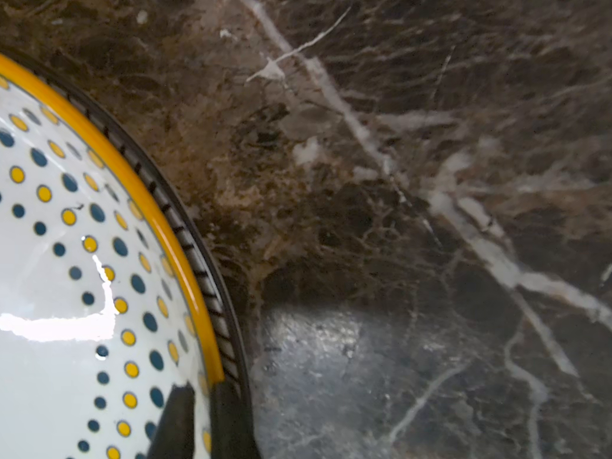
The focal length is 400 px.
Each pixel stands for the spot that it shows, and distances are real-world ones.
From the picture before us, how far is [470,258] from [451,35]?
2.40 inches

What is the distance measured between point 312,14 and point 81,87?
8.0 centimetres

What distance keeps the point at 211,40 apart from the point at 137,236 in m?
0.062

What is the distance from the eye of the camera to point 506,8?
0.118 meters

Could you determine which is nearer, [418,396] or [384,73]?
[384,73]

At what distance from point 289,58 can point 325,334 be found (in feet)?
0.278

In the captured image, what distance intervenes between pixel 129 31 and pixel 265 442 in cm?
14.3

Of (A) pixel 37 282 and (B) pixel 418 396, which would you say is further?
(B) pixel 418 396

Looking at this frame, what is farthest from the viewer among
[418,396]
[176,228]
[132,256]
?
[418,396]

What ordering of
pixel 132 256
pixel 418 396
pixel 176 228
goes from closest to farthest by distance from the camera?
pixel 176 228 → pixel 132 256 → pixel 418 396

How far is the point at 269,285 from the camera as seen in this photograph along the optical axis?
13.8 cm

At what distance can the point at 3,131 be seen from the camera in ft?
0.333

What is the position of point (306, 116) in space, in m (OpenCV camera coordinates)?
(-0.001, -0.033, 0.125)

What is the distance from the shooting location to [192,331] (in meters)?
0.092

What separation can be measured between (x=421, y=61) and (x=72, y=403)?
15.4 cm

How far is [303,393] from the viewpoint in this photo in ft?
0.485

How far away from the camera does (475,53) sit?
12.1cm

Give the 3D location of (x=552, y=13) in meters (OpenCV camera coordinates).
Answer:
(0.063, -0.054, 0.119)

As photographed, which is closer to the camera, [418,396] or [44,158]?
[44,158]

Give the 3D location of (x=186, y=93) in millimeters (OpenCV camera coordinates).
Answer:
(-39, -42, 122)

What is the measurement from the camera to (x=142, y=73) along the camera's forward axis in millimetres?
120

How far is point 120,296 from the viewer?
12.2 cm

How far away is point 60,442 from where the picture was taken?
13.4cm
